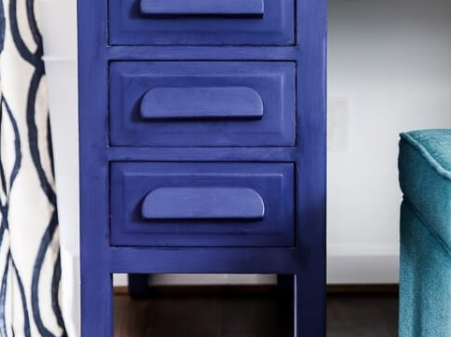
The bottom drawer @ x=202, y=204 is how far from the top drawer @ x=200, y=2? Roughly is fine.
Looks like 0.3 m.
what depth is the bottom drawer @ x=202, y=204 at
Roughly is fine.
Looks like 1.5 m.
